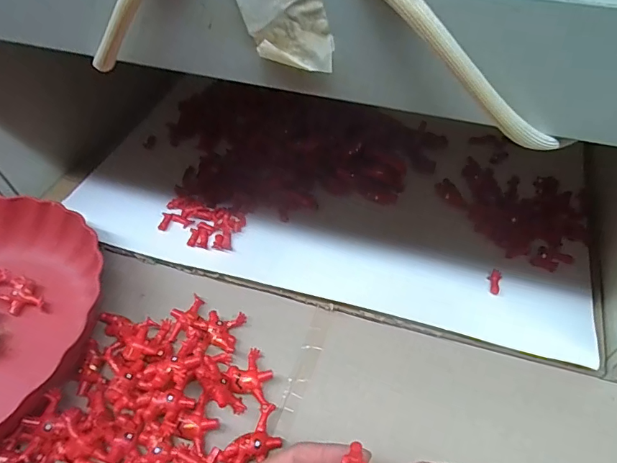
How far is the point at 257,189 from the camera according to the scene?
1.530 feet

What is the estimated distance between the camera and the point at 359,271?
40.9 centimetres

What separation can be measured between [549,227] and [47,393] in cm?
43.5

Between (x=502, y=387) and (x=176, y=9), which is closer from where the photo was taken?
(x=176, y=9)

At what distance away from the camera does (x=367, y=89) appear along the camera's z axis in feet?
0.694

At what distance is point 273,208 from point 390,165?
0.129 m

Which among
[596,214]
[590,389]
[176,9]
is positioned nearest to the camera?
[176,9]

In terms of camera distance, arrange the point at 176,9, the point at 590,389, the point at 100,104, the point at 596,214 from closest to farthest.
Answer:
1. the point at 176,9
2. the point at 590,389
3. the point at 596,214
4. the point at 100,104

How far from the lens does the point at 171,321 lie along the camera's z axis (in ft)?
1.263

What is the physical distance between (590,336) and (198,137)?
0.443 m

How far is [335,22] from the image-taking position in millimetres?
195

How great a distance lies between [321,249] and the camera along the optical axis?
42.6 cm

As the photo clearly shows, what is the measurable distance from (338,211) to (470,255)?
0.444 ft

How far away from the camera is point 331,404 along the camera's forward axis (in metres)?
0.339

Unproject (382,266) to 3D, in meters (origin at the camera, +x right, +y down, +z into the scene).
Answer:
(0.070, 0.032, 0.411)

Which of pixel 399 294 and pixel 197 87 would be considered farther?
pixel 197 87

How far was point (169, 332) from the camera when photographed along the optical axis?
1.251ft

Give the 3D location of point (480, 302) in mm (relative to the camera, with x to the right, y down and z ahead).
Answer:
(148, 61, 371)

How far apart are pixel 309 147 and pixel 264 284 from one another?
0.163 meters

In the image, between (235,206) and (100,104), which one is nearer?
(235,206)

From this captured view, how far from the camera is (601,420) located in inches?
12.46

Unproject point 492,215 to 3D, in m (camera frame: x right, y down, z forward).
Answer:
(0.181, -0.016, 0.420)

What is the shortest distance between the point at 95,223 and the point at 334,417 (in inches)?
11.09
